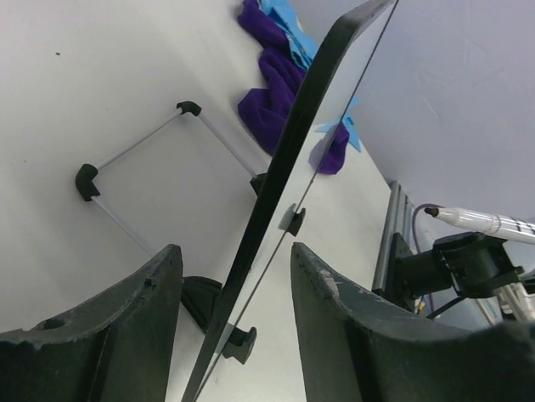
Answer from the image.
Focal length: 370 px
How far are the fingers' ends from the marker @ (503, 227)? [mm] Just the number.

115

